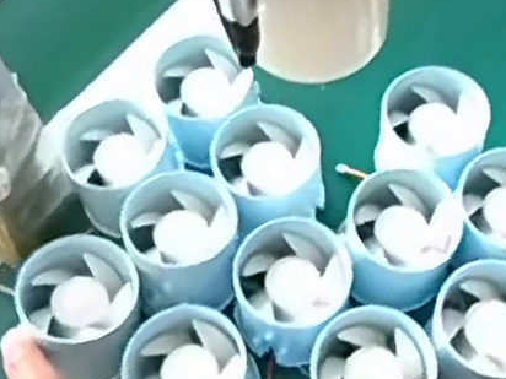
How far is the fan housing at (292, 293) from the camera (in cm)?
39.4
